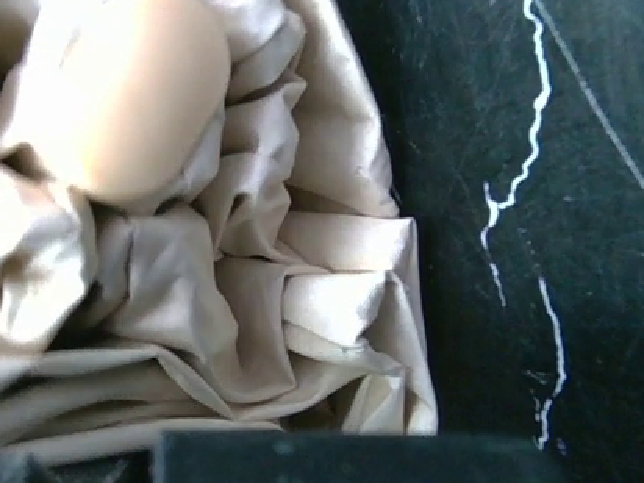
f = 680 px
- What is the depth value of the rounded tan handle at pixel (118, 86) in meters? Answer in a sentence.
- The camera is 0.074 metres from the rounded tan handle at pixel (118, 86).
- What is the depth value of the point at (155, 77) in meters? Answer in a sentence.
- The camera is 0.075 metres from the point at (155, 77).
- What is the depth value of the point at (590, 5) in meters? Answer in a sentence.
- The camera is 0.069 metres from the point at (590, 5).
